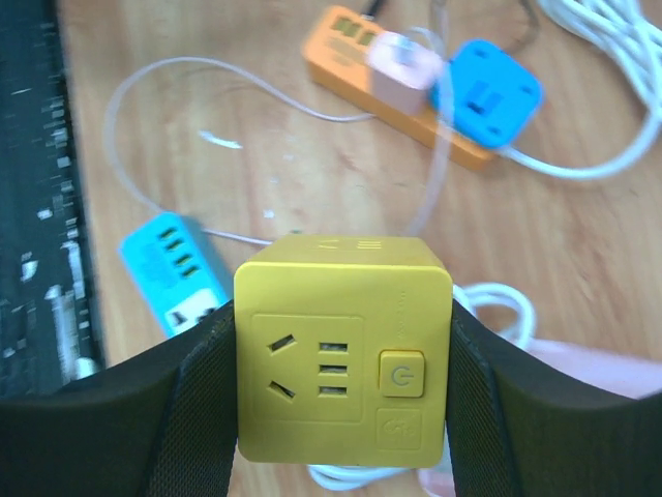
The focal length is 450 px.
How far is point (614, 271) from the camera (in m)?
0.33
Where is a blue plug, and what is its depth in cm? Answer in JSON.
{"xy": [498, 90], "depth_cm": 29.9}
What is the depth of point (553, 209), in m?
0.34
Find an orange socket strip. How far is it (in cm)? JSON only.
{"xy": [339, 40], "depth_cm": 32.2}
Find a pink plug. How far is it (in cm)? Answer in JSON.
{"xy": [405, 64], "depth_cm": 27.5}
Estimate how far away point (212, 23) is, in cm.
36.4
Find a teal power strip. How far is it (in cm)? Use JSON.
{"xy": [180, 274], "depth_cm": 30.0}
